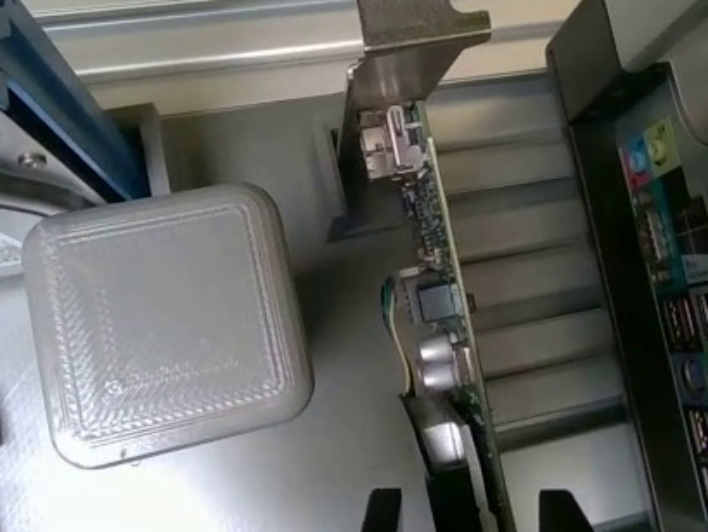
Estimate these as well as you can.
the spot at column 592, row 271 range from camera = 9.0 inches
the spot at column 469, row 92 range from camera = 9.3 inches
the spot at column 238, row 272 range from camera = 3.1 inches
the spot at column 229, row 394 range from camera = 3.0 inches
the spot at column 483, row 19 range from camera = 3.8 inches
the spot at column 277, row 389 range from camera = 3.0 inches
